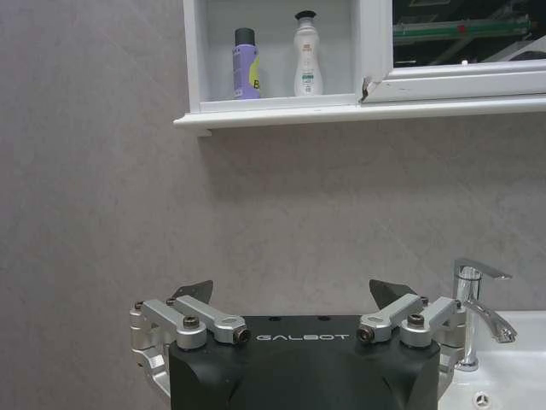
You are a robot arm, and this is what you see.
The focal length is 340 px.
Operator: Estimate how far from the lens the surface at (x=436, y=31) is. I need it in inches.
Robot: 24.1in
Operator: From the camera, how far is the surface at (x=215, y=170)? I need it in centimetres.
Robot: 65.8cm
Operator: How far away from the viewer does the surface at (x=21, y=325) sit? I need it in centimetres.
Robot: 72.8cm
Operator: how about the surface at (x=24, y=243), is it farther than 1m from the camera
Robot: no
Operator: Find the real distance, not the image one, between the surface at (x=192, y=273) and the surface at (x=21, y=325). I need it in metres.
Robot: 0.407m
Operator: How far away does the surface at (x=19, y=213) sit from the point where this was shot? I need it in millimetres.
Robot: 701mm
